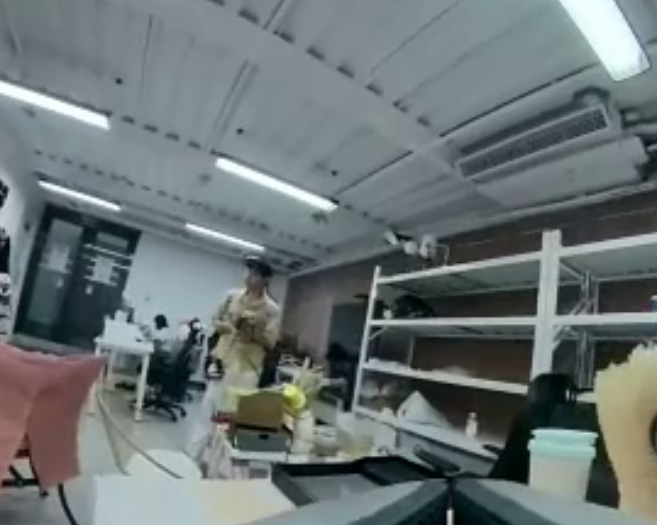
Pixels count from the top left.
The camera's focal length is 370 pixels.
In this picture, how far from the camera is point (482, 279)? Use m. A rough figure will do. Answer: 2.8
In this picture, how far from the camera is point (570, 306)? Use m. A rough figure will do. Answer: 2.3
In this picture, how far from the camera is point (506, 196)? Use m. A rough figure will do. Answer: 2.8
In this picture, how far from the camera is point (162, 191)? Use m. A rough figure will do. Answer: 5.7
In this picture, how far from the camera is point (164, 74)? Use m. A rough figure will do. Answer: 3.0
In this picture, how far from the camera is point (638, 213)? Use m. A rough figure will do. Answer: 2.0
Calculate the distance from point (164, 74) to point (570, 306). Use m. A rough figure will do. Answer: 3.8
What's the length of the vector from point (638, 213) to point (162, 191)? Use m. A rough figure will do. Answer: 6.0
